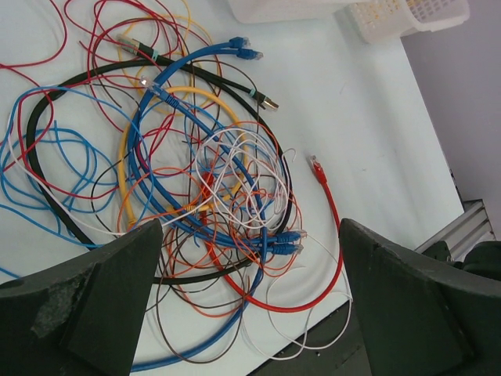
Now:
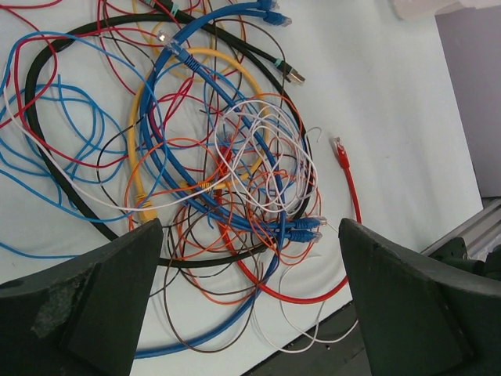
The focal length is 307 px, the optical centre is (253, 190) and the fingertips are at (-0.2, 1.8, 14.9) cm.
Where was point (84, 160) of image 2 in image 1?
[79, 193]
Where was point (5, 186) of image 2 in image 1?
[11, 220]
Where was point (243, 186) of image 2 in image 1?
[224, 206]
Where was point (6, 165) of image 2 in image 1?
[11, 202]
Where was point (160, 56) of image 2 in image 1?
[144, 97]
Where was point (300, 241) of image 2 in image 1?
[283, 254]
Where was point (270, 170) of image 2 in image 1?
[249, 190]
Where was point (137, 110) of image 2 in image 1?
[125, 146]
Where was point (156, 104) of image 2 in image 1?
[142, 139]
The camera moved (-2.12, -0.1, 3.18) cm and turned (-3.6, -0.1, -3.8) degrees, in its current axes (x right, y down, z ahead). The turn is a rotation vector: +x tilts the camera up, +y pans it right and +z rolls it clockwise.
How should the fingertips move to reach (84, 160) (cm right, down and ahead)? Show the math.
Same point in image 1: (79, 193)
Lens distortion: small
Corrected for the turn = (79, 193) rotated by (3.6, 0.1, 3.8) degrees = (80, 162)
Disparity in x = 80 - 84 = -4 px, too small to triangulate
Depth: about 25.5 cm
Right of the camera: about -14.2 cm
Down from the camera: about -2.5 cm
From the fingertips = (right, down, depth) - fingertips = (-14.2, -2.5, 25.5) - (-0.2, 1.8, 14.9) = (-14.0, -4.3, 10.6) cm
Would the fingertips close on that exact spot? no
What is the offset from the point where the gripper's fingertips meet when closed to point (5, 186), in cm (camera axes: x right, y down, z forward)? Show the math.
Same point in image 1: (11, 220)
Lens distortion: small
Corrected for the turn = (11, 220) rotated by (3.6, 0.1, 3.8) degrees = (12, 185)
Disparity in x = 12 - 5 = 7 px, too small to triangulate
Depth: about 22.6 cm
Right of the camera: about -18.5 cm
Down from the camera: about -0.3 cm
From the fingertips = (right, down, depth) - fingertips = (-18.5, -0.3, 22.6) - (-0.2, 1.8, 14.9) = (-18.3, -2.1, 7.7) cm
Would the fingertips close on that exact spot? no
